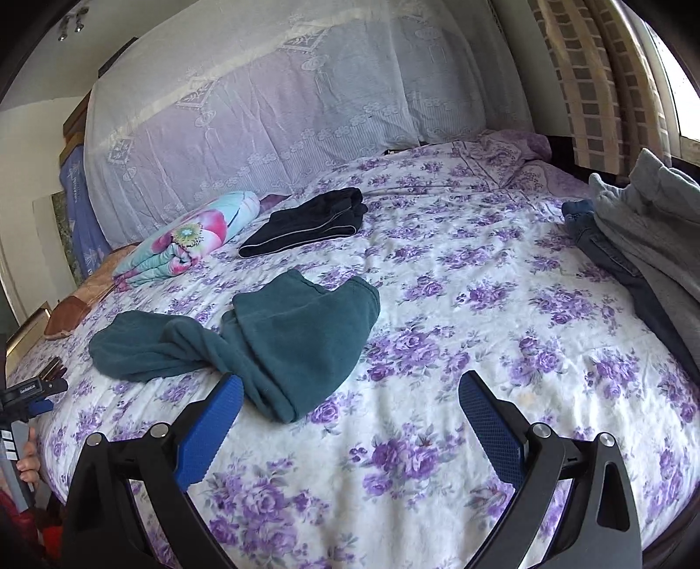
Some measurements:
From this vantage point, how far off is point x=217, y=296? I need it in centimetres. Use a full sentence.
Along the camera's viewing axis, point x=217, y=296 is 41.6 centimetres out.

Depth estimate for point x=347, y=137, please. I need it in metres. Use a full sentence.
From the lens, point x=347, y=137 is about 0.735 metres away.

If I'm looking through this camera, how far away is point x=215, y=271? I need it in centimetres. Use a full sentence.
The z-distance from the camera to point x=215, y=271 is 53.2 centimetres.

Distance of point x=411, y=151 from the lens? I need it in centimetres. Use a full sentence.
Seen from the camera, point x=411, y=151 lies at a depth of 71.0 centimetres.

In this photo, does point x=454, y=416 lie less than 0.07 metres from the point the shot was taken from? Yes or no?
no

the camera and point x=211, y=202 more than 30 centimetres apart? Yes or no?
yes

